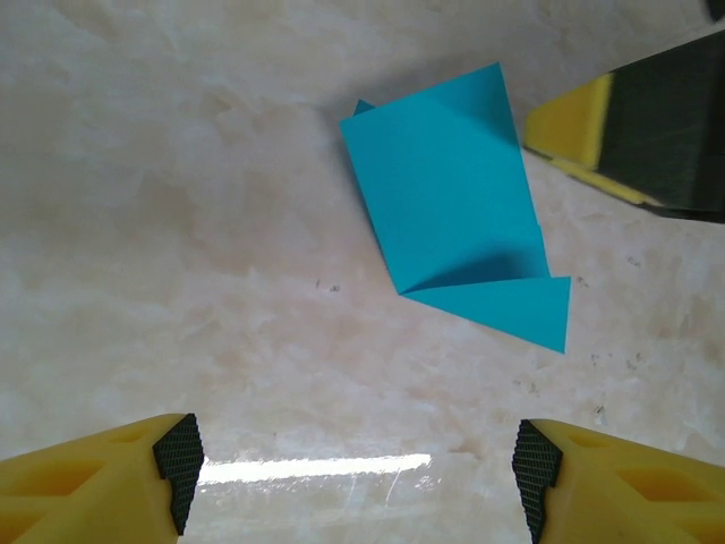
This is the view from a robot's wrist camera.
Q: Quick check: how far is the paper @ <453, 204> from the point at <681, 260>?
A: 22.5 centimetres
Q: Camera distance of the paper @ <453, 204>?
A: 24.7 centimetres
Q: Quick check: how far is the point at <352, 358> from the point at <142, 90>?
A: 16.9 centimetres
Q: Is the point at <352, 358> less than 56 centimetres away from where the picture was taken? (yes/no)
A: Yes
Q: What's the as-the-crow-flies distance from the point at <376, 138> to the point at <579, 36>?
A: 18.9 centimetres
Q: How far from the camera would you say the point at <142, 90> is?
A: 20.7 centimetres
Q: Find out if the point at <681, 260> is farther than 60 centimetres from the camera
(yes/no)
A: No
